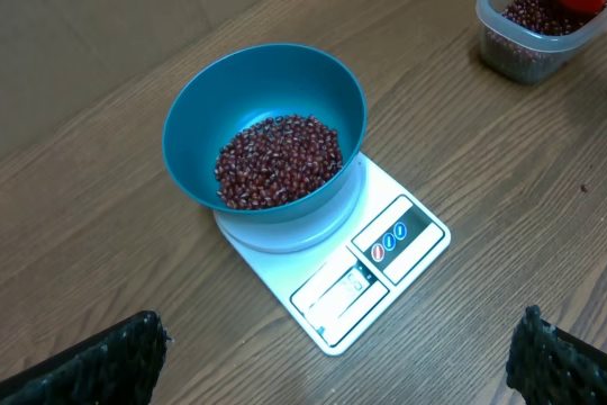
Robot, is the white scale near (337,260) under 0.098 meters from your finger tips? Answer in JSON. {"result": false}
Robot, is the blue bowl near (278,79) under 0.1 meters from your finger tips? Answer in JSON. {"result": false}
